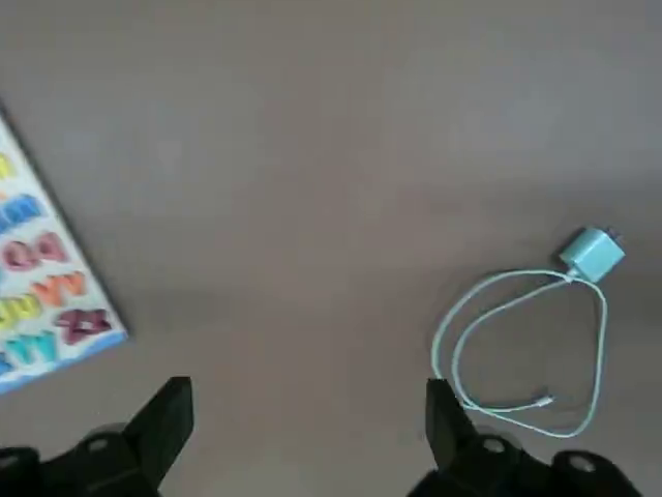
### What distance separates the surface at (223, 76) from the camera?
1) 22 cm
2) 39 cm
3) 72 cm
2) 39 cm

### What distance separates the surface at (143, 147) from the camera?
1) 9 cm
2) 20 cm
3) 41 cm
3) 41 cm

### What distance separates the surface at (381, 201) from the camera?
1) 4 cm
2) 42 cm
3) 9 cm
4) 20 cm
2) 42 cm

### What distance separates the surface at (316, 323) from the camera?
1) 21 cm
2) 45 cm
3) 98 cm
2) 45 cm

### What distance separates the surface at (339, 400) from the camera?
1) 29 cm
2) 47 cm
2) 47 cm

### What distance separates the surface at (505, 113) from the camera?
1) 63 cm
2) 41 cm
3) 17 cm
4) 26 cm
2) 41 cm

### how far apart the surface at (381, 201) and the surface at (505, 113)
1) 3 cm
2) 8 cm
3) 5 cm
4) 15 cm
4) 15 cm

